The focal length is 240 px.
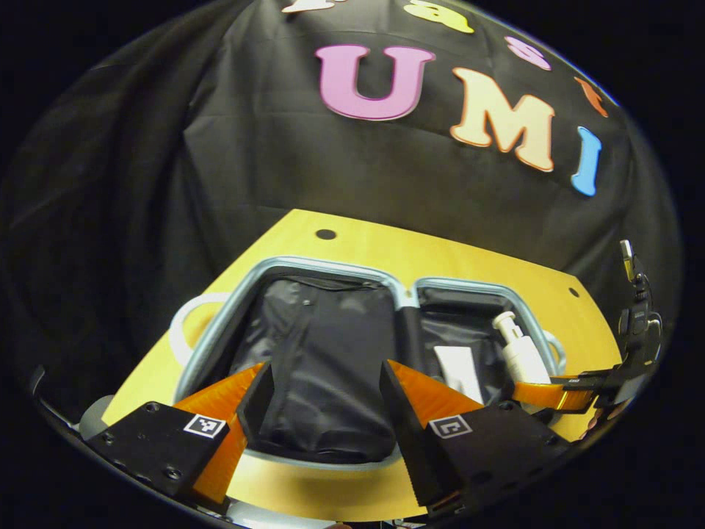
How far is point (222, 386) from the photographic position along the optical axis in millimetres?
91

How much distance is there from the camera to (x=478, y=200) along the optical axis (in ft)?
1.914

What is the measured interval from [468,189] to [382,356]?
1.829 feet

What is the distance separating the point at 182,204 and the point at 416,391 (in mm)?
770

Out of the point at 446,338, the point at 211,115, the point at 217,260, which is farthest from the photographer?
the point at 217,260

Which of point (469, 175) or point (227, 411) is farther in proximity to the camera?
point (469, 175)

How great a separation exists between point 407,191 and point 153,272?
0.806 metres

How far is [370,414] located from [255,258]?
392 millimetres

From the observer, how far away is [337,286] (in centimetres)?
35.7

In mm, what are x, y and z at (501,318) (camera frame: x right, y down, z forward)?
(218, 86, 283)

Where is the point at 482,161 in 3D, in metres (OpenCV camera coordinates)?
(0.353, -0.311, 0.503)

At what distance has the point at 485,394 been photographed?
0.788ft

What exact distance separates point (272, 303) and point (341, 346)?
124mm

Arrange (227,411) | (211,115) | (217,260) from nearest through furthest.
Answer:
1. (227,411)
2. (211,115)
3. (217,260)

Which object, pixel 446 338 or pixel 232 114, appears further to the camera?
pixel 232 114

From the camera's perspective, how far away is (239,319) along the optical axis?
0.253 m

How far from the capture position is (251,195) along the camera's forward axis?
67.2 centimetres

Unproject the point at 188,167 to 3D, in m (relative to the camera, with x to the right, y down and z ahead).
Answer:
(-0.483, -0.337, 0.523)

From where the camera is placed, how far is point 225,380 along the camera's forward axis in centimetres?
9.7

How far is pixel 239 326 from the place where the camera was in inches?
9.87

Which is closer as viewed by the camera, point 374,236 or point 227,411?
point 227,411

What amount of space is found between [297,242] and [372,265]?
0.185 m

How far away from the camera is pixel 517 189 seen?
52.7 cm
